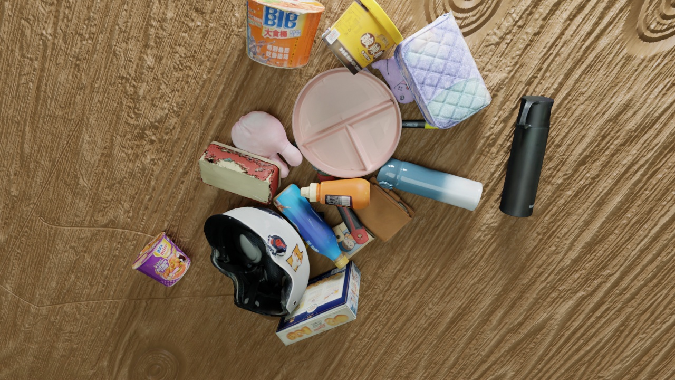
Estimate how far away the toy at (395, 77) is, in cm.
97.0
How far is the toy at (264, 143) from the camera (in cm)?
104.6
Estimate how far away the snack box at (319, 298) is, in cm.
110.9
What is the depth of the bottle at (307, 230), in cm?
108.7
